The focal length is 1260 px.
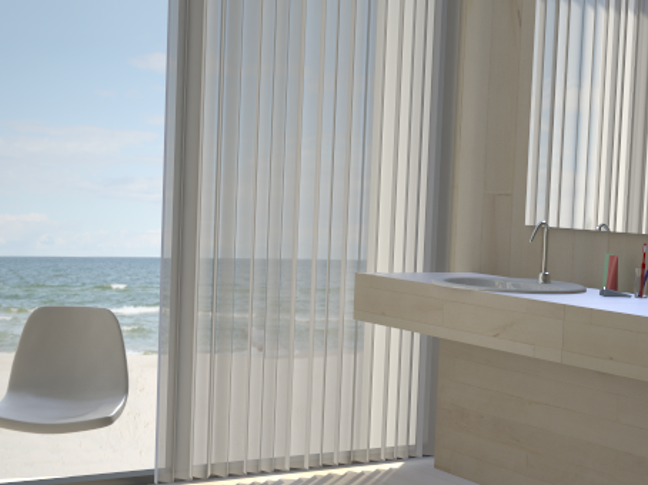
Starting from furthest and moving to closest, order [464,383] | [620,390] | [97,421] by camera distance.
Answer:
[464,383] → [620,390] → [97,421]

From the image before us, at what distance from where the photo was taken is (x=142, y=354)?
582 inches

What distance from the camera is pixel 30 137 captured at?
1435 centimetres

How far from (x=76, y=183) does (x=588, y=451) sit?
1105cm

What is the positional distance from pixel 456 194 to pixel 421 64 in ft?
1.80

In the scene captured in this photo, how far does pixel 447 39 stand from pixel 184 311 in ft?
4.90

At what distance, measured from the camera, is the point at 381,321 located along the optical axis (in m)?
4.55

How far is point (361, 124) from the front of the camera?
4770 mm

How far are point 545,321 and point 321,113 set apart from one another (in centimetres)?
134

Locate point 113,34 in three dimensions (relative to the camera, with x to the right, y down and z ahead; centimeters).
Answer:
(-233, -231, 1453)

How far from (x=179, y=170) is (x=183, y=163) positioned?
8cm

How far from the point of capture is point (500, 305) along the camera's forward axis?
3.94m

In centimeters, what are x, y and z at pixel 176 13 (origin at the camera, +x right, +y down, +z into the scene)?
(-50, -78, 441)

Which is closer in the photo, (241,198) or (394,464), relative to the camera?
(241,198)

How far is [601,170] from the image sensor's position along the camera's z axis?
4.28 metres

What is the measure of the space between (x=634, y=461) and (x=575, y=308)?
0.66m

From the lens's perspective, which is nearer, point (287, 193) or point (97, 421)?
point (97, 421)

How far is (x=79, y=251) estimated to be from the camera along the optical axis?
1454cm

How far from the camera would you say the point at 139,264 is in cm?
1473

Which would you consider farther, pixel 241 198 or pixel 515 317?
pixel 241 198

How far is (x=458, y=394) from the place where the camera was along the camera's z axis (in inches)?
189

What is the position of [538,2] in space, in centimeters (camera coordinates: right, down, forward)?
(78, -88, 459)

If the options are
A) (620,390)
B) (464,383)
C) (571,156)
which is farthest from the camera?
(464,383)
